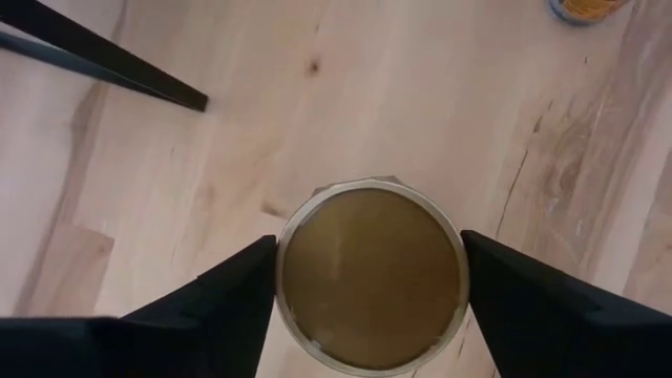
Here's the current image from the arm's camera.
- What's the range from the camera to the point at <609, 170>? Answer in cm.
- About 19.8 cm.
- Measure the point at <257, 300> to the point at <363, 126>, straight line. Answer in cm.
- I get 14.6 cm.
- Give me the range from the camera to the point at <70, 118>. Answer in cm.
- Around 22.3 cm.
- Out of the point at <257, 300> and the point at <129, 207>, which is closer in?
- Going with the point at <257, 300>.
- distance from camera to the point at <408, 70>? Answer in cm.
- It's about 20.6 cm away.
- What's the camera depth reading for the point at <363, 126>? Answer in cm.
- The depth is 20.8 cm.
